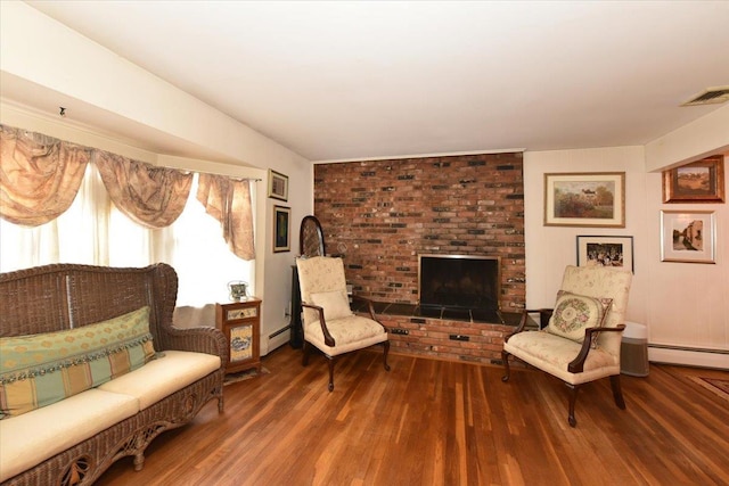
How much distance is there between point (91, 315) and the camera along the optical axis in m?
2.01

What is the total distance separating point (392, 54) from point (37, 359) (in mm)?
2697

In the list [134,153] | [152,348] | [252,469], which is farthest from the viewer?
[134,153]

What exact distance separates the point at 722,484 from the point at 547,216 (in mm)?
2679

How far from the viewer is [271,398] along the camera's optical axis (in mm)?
2521

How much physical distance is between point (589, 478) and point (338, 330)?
2.02 meters

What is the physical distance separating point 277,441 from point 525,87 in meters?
3.10

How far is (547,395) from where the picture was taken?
8.61ft

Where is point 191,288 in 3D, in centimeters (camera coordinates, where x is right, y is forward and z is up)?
(-175, 294, -46)

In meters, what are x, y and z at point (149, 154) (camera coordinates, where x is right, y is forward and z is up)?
(-2.06, 2.78, 0.85)

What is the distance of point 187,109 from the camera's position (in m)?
2.34

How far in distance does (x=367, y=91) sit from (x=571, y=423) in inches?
117

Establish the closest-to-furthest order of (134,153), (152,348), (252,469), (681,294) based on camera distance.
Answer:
1. (252,469)
2. (152,348)
3. (134,153)
4. (681,294)

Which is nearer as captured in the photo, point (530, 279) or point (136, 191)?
point (136, 191)

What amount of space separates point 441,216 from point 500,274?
42.1 inches

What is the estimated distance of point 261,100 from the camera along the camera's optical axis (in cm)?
244

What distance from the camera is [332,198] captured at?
4.38m

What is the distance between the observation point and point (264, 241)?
11.1ft

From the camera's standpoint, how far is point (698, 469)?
1768 millimetres

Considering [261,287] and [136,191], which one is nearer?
[136,191]

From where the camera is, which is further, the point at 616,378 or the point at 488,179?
the point at 488,179

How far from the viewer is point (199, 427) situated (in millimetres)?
2117

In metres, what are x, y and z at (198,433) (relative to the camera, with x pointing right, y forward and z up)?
(-1.18, 2.05, -1.35)
